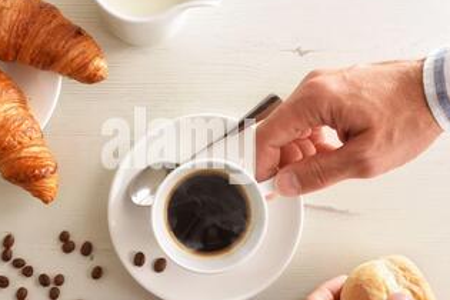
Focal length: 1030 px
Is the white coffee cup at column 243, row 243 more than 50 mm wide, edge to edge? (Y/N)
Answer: Y
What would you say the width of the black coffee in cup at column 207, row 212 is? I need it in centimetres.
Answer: 6.3 cm or so.
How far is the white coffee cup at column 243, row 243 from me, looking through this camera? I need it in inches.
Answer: Approximately 29.9 in.
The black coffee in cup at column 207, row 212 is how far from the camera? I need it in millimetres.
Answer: Around 775 mm.
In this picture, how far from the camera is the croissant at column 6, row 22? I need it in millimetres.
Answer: I'd estimate 736 mm.
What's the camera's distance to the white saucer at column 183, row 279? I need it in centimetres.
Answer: I'd say 78.8 cm.
